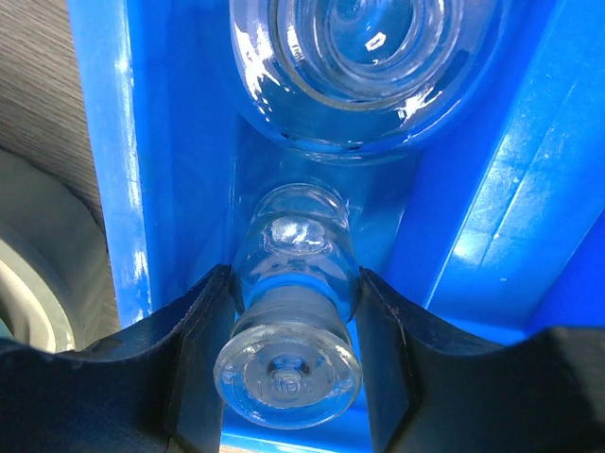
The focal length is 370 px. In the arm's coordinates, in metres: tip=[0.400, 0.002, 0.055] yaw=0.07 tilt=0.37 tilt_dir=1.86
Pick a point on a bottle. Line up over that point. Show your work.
Bottle: at (288, 370)
Spot straight below the gripper: (295, 273)
Error right in the picture ≈ 0.004 m
Error up in the picture ≈ 0.012 m (measured in the arm's xy plane; from this camera angle, the point appears below the landing spot)
Picture right, in the arm's axes = (cos(yaw), sin(yaw)) = (cos(0.07), sin(0.07)) = (0.998, 0.070)
Picture up, in the arm's axes = (-sin(yaw), cos(yaw)) = (-0.070, 0.998)
Move = error right × picture right + error up × picture up = 0.004 × (0.998, 0.070) + 0.012 × (-0.070, 0.998) = (0.003, 0.012) m
Target = tip + move = (0.400, 0.002) + (0.003, 0.012) = (0.403, 0.014) m
Distance to move = √(0.003² + 0.012²) = 0.012 m
Already lined up (within 0.02 m)? 0.012 < 0.02, so yes
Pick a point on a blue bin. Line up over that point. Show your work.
Blue bin: at (498, 249)
Spot straight below the gripper: (295, 273)
Error right in the picture ≈ 0.095 m
Error up in the picture ≈ -0.006 m (measured in the arm's xy plane; from this camera angle, the point appears above the landing spot)
Picture right, in the arm's axes = (cos(yaw), sin(yaw)) = (cos(0.07), sin(0.07)) = (0.998, 0.070)
Picture up, in the arm's axes = (-sin(yaw), cos(yaw)) = (-0.070, 0.998)
Move = error right × picture right + error up × picture up = 0.095 × (0.998, 0.070) + (-0.006) × (-0.070, 0.998) = (0.095, 0.001) m
Target = tip + move = (0.400, 0.002) + (0.095, 0.001) = (0.495, 0.003) m
Distance to move = √(0.095² + 0.001²) = 0.095 m
Already lined up (within 0.02 m)? 0.095 ≥ 0.02, so no
